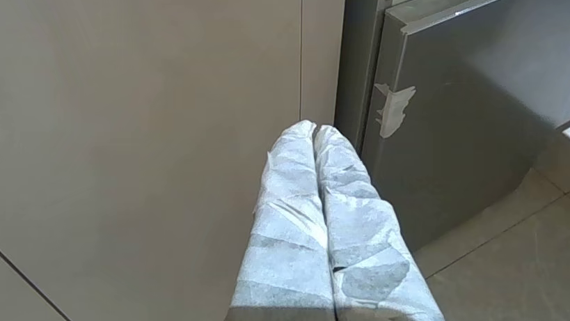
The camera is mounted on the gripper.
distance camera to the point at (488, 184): 1.19 meters.
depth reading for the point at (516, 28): 0.71 meters.
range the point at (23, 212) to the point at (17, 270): 0.13 meters.
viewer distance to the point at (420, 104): 0.71 meters.
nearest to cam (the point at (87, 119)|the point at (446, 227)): The point at (87, 119).
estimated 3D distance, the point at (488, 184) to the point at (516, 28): 0.58 meters.
